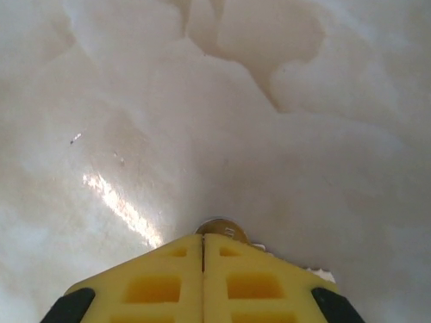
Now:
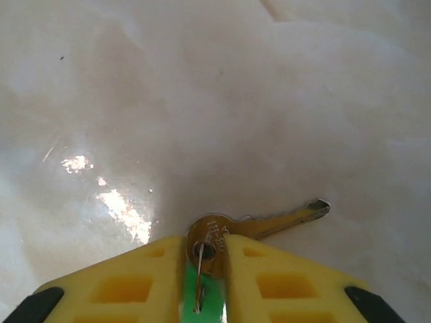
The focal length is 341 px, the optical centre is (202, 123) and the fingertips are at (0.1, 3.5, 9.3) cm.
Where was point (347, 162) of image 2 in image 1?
[349, 247]
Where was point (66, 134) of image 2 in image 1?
[77, 214]
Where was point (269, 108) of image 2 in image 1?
[272, 195]
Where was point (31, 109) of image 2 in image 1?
[43, 189]
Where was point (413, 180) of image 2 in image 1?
[412, 266]
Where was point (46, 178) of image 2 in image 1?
[59, 255]
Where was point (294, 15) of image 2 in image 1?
[296, 107]
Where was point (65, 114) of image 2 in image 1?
[76, 194]
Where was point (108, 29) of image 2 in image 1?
[115, 116]
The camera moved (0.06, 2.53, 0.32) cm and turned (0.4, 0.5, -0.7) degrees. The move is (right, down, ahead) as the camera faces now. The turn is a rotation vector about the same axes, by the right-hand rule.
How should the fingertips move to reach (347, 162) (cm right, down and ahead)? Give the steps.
In image 1: (349, 247)
Lens distortion: small
Without the rotation = (349, 247) rotated by (-0.4, -0.5, 0.7) degrees = (344, 251)
Disparity in y = 251 - 162 = 89 px
Pixels from centre = 251 - 123 = 128 px
Depth = (focal length * move down - pixels from centre * move ahead) / disparity = (341 * 2.53 - 128 * 0.32) / 89 = (862.73 - 40.96) / 89 = 821.77 / 89 = 9.2 cm
Right of the camera = (x - centre x) * depth / focal length = (347 - 202) * 9.2 / 341 = 3.9 cm
Down from the camera = (y - centre y) * depth / focal length = (162 - 123) * 9.2 / 341 = 1.1 cm
Offset = (right, down, depth) - fingertips = (3.9, 1.1, 9.2) - (0.1, 3.5, 9.3) = (3.8, -2.4, -0.1) cm
Between the fingers? no
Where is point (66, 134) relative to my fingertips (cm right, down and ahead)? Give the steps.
In image 1: (77, 214)
Lens distortion: small
Without the rotation = (77, 214) rotated by (-0.4, -0.5, 0.7) degrees = (72, 215)
Disparity in y = 215 - 134 = 81 px
Pixels from centre = 215 - 123 = 92 px
Depth = (focal length * move down - pixels from centre * move ahead) / disparity = (341 * 2.53 - 92 * 0.32) / 81 = (862.73 - 29.44) / 81 = 833.29 / 81 = 10.3 cm
Right of the camera = (x - centre x) * depth / focal length = (66 - 202) * 10.3 / 341 = -4.1 cm
Down from the camera = (y - centre y) * depth / focal length = (134 - 123) * 10.3 / 341 = 0.3 cm
Offset = (right, down, depth) - fingertips = (-4.1, 0.3, 10.3) - (0.1, 3.5, 9.3) = (-4.2, -3.2, 1.0) cm
Between the fingers? no
